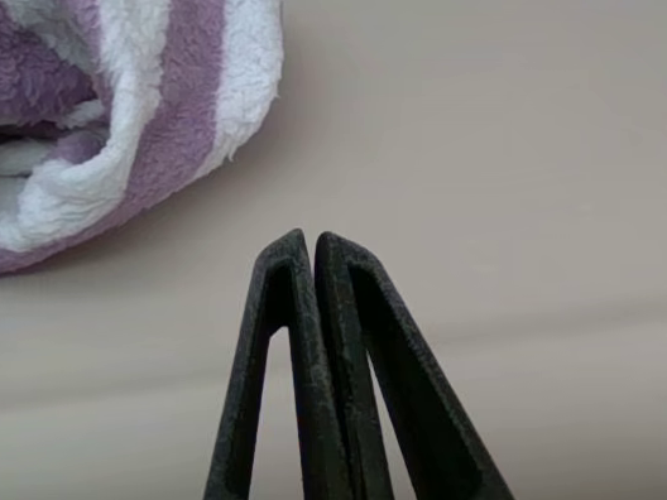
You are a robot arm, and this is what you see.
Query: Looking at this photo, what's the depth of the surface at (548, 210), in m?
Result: 0.237 metres
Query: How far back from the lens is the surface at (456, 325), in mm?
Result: 208 millimetres
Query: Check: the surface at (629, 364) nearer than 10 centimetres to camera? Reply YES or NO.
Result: NO
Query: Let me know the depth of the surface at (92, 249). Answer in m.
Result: 0.225 metres
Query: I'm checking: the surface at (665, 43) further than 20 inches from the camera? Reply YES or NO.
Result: NO
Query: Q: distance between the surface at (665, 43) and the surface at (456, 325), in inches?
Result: 5.8 inches
